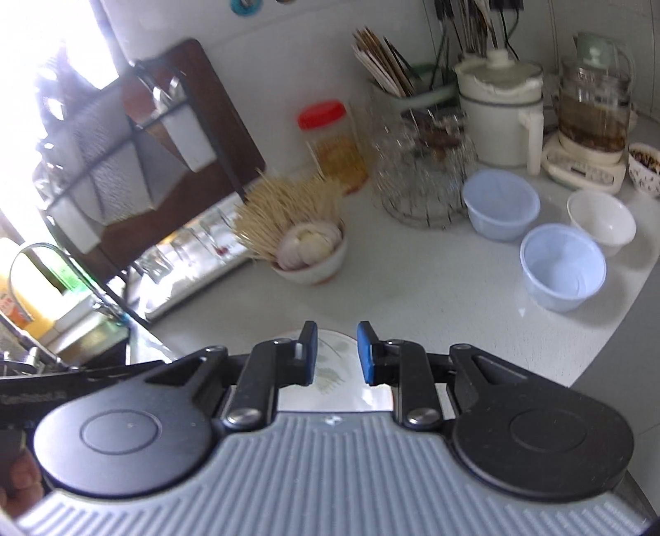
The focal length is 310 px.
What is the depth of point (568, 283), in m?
0.303
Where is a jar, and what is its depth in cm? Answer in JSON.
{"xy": [326, 125], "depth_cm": 49.7}
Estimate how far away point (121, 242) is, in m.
0.451
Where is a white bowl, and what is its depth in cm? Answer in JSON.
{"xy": [503, 205], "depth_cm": 41.0}
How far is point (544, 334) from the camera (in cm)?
27.8
